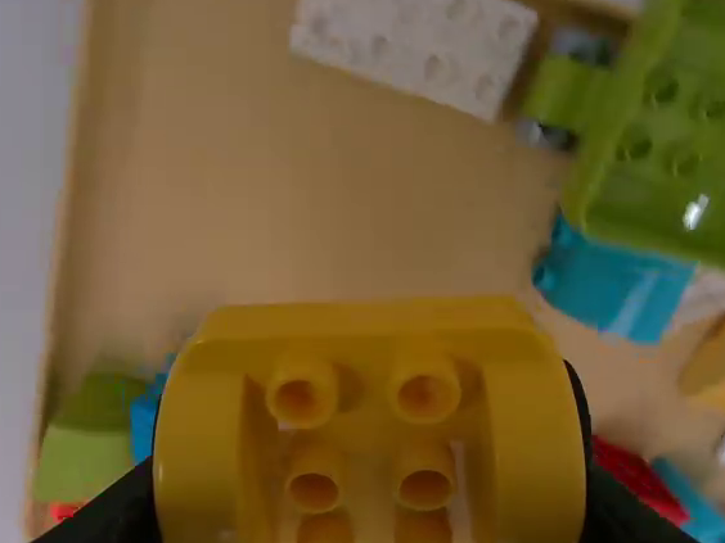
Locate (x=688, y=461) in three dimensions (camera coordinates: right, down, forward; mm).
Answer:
(144, 84, 219)

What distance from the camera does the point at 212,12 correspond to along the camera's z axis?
142 mm

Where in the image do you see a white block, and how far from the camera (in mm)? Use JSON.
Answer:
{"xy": [417, 28], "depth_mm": 139}

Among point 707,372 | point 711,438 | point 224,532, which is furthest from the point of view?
point 711,438

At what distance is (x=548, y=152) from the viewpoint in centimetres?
16.3

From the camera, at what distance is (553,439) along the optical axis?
62 millimetres

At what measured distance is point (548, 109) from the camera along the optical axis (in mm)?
141

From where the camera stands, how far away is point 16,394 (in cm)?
18.3

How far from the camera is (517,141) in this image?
0.529 ft

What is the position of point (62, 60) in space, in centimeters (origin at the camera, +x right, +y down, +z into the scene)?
(-8.7, -6.1, 14.5)

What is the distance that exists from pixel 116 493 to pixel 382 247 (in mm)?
120

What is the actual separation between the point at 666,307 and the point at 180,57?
0.163 m

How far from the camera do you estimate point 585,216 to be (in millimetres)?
126

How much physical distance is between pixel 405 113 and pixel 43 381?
0.500ft

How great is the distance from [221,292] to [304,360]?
0.117 m

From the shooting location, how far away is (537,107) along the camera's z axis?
14.2 centimetres

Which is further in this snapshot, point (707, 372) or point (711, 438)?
point (711, 438)

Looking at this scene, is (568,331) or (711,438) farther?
(711,438)
